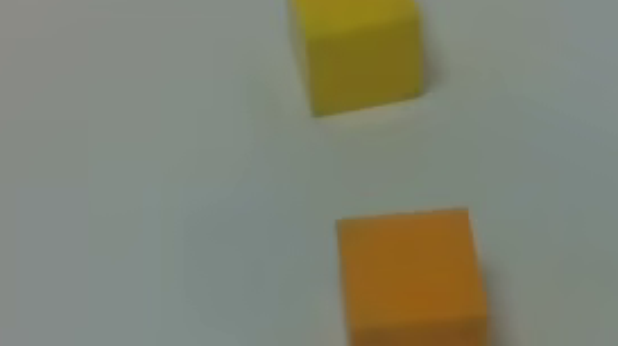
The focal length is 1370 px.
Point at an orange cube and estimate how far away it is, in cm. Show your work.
Position in the image: (410, 301)
Edges: (346, 310), (485, 296)
Apparent size = √((485 − 346)² + (310 − 296)²) = 140 px
True size ≈ 4.0 cm
Distance from the camera = focal length × true size / apparent size = 1370 × 4.0 / 140 = 39.1 cm
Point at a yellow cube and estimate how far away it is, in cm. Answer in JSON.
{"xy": [354, 23], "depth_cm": 46.1}
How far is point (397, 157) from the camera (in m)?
0.478
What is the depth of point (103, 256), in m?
0.449
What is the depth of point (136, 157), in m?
0.477
